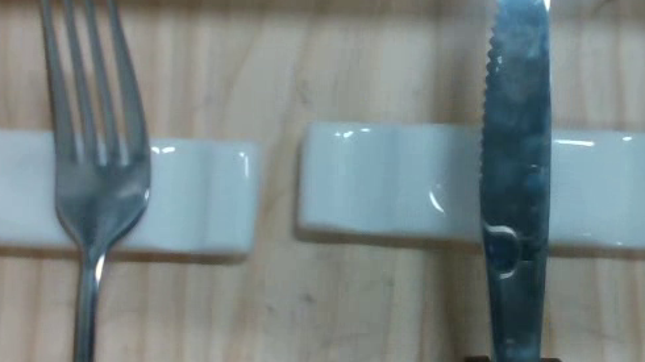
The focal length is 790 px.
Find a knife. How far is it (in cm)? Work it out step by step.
Location: (516, 192)
Opposite edges: (479, 186), (549, 188)
Size in the image = √((549 − 479)² + (188 − 186)²) = 70 px
Real size ≈ 1.6 cm
Depth = focal length × real size ÷ size in the image = 790 × 1.6 ÷ 70 = 18.1 cm
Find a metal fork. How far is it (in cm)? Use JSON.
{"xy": [90, 206], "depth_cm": 23.0}
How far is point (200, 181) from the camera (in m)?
0.233
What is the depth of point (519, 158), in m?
0.179
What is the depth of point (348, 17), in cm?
24.3
